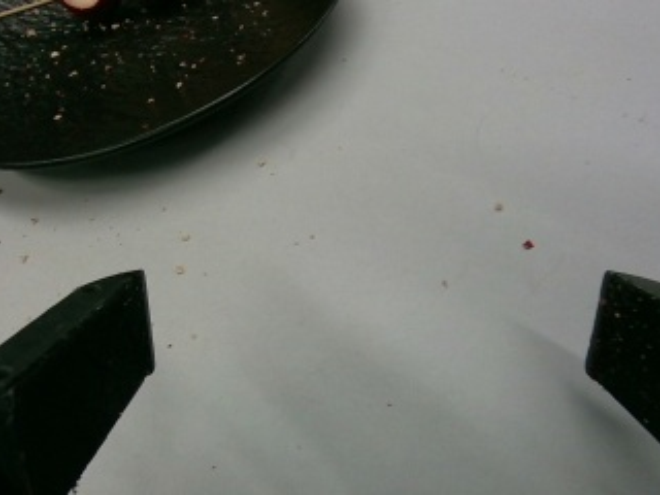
Input: Tell me if point (151, 409) is nearer to the camera than 20 cm. (Y/N)
Output: Y.
Input: Camera distance of point (405, 67) in cm? Number only.
Output: 18.5
Input: Which one's further back, point (419, 473) or point (258, 273)?
Output: point (258, 273)
